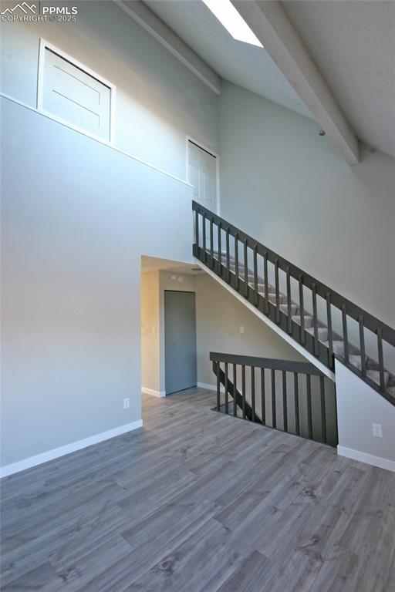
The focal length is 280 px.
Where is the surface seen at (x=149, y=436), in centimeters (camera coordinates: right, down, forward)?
(-60, 174, 341)

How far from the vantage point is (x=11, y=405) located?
2.63 m

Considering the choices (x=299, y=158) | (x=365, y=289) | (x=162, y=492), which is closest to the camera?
(x=162, y=492)

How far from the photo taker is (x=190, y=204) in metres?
4.79

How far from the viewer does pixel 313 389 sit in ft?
15.4

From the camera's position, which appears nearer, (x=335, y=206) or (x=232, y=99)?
(x=335, y=206)

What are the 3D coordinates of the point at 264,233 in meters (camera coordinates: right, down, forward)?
(1.27, -1.20, 5.25)

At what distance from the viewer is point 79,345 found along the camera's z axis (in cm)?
316

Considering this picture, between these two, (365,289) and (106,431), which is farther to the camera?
(365,289)

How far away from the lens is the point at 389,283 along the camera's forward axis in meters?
3.81

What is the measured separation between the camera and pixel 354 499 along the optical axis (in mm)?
2232

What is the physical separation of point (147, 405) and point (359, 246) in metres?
4.16

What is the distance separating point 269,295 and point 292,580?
10.2 ft

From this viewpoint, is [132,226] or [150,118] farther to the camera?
[150,118]

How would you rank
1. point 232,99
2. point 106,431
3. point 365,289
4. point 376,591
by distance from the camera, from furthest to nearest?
point 232,99
point 365,289
point 106,431
point 376,591

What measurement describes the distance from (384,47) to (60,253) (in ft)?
10.9

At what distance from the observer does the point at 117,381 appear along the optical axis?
3.50m

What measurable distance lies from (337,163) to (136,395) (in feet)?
15.1

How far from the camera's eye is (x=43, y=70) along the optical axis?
3.34 m

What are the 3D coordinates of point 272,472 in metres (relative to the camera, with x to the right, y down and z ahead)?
(0.71, 1.68, 2.61)

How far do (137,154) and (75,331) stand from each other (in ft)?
9.61

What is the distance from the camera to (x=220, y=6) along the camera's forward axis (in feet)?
11.8

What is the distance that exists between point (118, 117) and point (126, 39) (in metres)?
1.41
